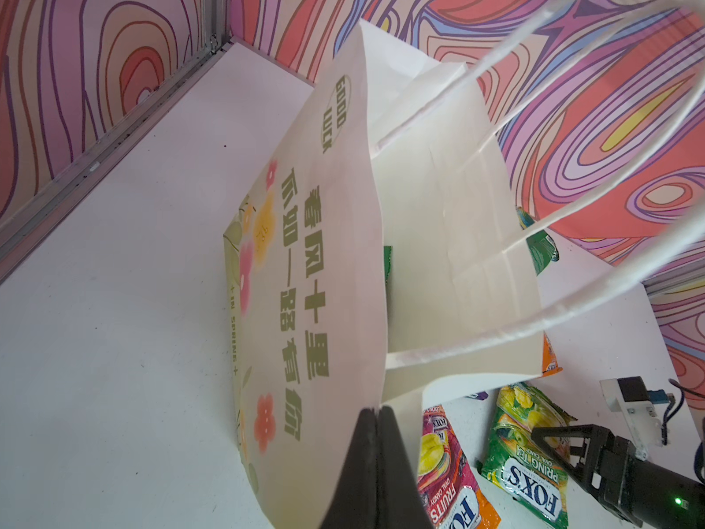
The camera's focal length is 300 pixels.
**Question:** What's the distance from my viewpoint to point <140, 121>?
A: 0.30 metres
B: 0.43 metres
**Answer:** B: 0.43 metres

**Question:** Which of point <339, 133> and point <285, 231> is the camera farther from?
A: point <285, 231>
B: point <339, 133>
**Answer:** A: point <285, 231>

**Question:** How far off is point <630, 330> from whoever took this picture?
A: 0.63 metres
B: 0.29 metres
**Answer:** A: 0.63 metres

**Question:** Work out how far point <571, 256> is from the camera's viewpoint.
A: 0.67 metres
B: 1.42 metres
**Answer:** A: 0.67 metres

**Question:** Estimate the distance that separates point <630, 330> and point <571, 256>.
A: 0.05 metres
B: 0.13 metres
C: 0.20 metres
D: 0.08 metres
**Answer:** C: 0.20 metres

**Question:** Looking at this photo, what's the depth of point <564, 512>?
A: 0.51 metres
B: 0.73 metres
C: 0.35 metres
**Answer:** C: 0.35 metres

